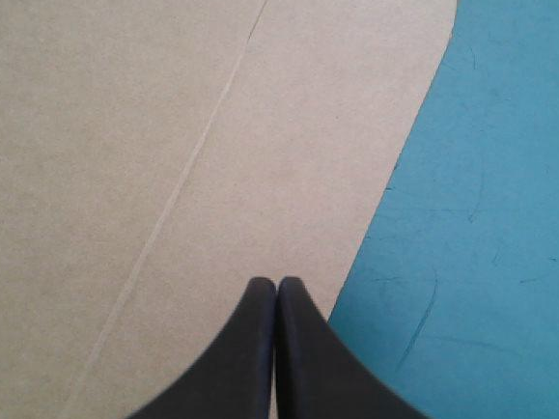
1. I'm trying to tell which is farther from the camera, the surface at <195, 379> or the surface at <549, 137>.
surface at <549, 137>
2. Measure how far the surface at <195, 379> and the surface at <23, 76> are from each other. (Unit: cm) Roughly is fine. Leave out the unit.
25
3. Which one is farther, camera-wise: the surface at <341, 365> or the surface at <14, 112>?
surface at <14, 112>
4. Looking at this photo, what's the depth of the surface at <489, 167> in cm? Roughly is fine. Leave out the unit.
25
